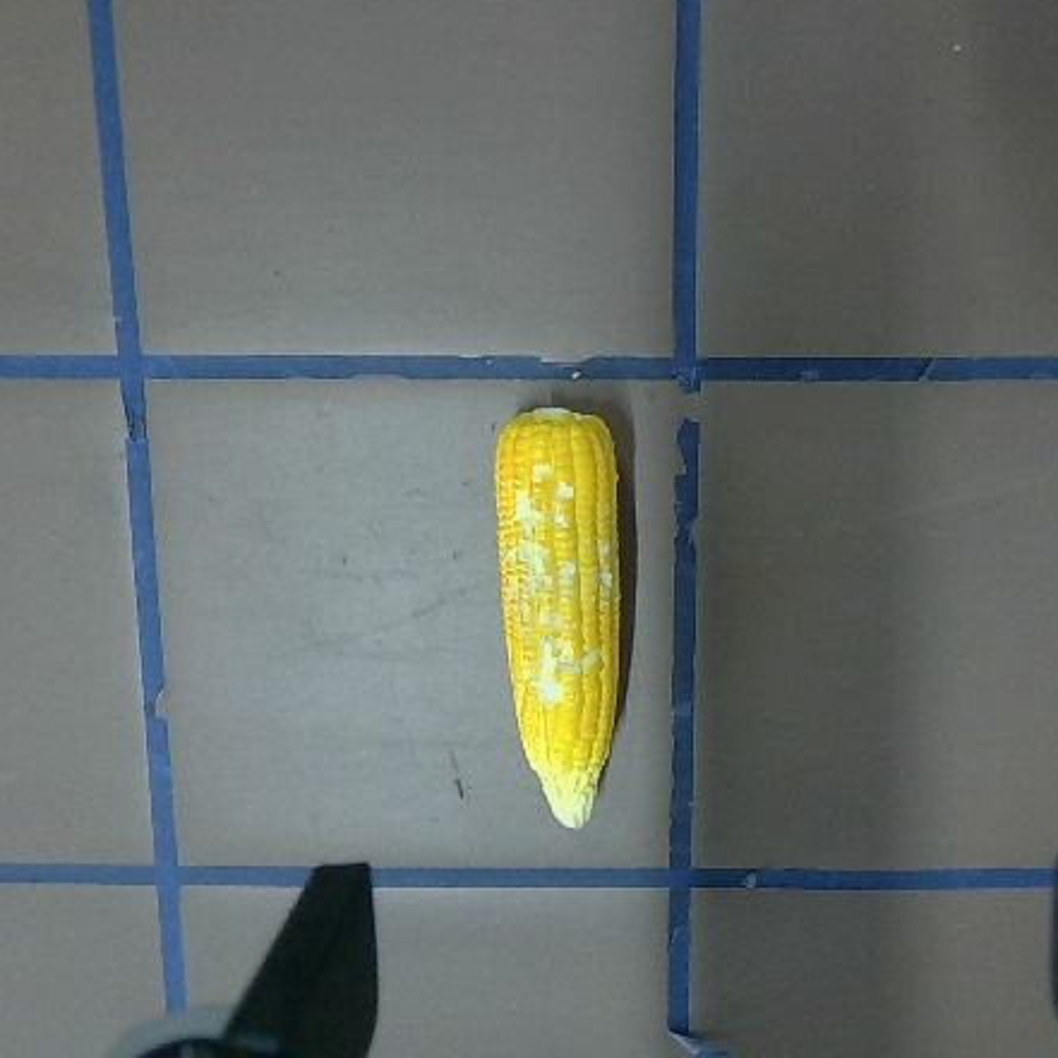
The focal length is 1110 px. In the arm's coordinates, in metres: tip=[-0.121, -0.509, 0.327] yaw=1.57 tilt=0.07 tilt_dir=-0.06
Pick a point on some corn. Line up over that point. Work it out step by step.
Corn: pixel (555, 469)
Spot straight below the gripper: (650, 482)
Offset right in the picture ≈ -0.039 m
Offset up in the picture ≈ 0.013 m
Picture right, in the arm's axes = (cos(yaw), sin(yaw)) = (cos(1.57), sin(1.57)) = (0.001, 1.000)
Picture up, in the arm's axes = (-sin(yaw), cos(yaw)) = (-1.000, 0.001)
Move = offset right * picture right + offset up * picture up = -0.039 * (0.001, 1.000) + 0.013 * (-1.000, 0.001) = (-0.013, -0.039) m
Goal = tip + move = (-0.121, -0.509) + (-0.013, -0.039) = (-0.134, -0.548) m
Distance to move = sqrt((-0.013)^2 + (-0.039)^2) = 0.041 m
Lined up to begin with (within 0.02 m)? 0.041 >= 0.02, so no
